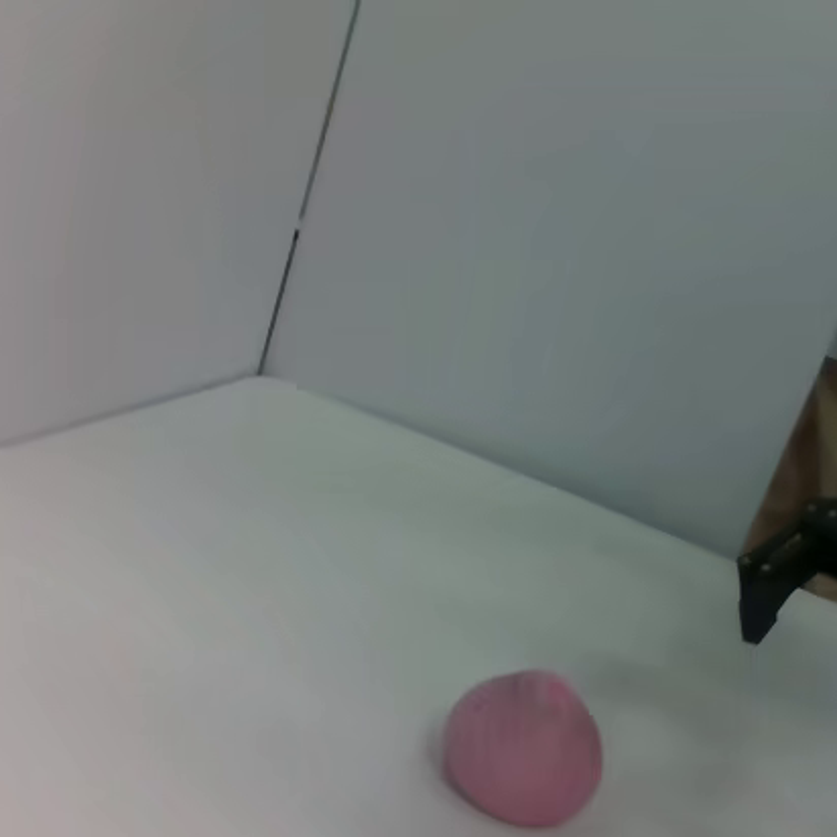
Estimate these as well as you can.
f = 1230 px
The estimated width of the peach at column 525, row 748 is 63 mm.
